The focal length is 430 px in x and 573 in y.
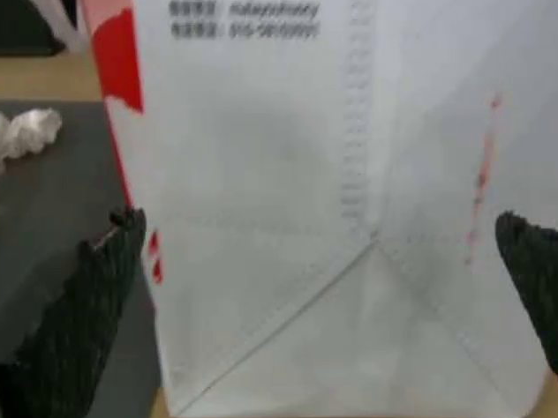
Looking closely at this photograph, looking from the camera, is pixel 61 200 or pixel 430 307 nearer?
pixel 430 307

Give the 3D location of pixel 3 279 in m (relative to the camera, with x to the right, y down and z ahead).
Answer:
(-0.207, 0.040, 0.325)

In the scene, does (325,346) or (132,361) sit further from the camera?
(132,361)

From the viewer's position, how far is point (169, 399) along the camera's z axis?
0.237 metres

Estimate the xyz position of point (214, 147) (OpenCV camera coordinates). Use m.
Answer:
(-0.027, -0.019, 0.180)

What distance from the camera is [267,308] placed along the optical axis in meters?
0.206

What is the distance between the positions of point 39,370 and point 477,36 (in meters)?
0.154

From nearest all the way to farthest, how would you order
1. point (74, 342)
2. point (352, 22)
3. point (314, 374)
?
point (74, 342) < point (352, 22) < point (314, 374)

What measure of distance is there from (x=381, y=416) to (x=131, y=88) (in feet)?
0.578

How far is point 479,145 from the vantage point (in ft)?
0.547

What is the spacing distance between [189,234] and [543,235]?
0.141 metres

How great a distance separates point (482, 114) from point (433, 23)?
0.033 meters

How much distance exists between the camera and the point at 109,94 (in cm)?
19.6

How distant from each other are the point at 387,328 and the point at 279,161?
0.081m

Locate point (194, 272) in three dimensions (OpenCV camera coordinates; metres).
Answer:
(-0.040, 0.023, 0.204)

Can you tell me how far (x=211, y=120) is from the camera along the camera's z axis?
17.6 cm

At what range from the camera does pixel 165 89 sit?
175mm

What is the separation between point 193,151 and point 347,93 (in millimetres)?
66

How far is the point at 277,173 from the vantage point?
0.180 metres

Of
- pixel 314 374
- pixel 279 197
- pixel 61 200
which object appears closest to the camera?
pixel 279 197

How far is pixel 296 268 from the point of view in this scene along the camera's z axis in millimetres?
195

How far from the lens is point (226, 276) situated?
7.95 inches

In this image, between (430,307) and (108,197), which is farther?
(108,197)
